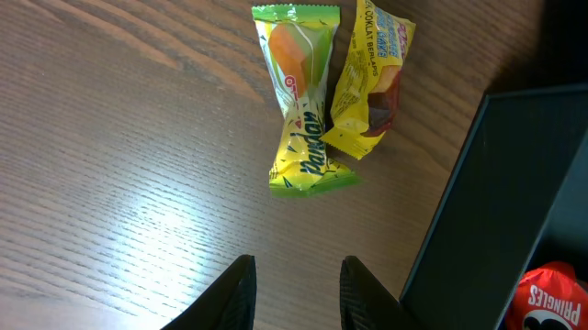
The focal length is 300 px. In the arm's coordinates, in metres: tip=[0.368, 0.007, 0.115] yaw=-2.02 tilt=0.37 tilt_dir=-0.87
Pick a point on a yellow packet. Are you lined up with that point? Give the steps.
Yellow packet: pixel (364, 108)
Spot straight below the gripper: (267, 190)
Error right in the image ~ 0.058 m
Error up in the image ~ 0.058 m
Image right, in the arm's axes = (cos(yaw), sin(yaw)) = (cos(-2.02), sin(-2.02)) = (-0.434, -0.901)
Image up, in the arm's axes = (-sin(yaw), cos(yaw)) = (0.901, -0.434)
Move = error right * image right + error up * image up = 0.058 * (-0.434, -0.901) + 0.058 * (0.901, -0.434) = (0.027, -0.077) m
Goal = tip + move = (0.368, 0.007) + (0.027, -0.077) = (0.395, -0.070) m
Distance to move = sqrt(0.027**2 + (-0.077)**2) = 0.082 m
Lined up (within 0.02 m)? 0.082 >= 0.02, so no
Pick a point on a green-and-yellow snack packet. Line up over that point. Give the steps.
Green-and-yellow snack packet: pixel (297, 27)
Spot straight below the gripper: (267, 190)
Error right in the image ~ 0.017 m
Error up in the image ~ 0.108 m
Image right, in the arm's axes = (cos(yaw), sin(yaw)) = (cos(-2.02), sin(-2.02)) = (-0.434, -0.901)
Image up, in the arm's axes = (-sin(yaw), cos(yaw)) = (0.901, -0.434)
Move = error right * image right + error up * image up = 0.017 * (-0.434, -0.901) + 0.108 * (0.901, -0.434) = (0.090, -0.062) m
Goal = tip + move = (0.368, 0.007) + (0.090, -0.062) = (0.458, -0.055) m
Distance to move = sqrt(0.090**2 + (-0.062)**2) = 0.109 m
Lined up before the move (within 0.02 m)? 0.109 >= 0.02, so no
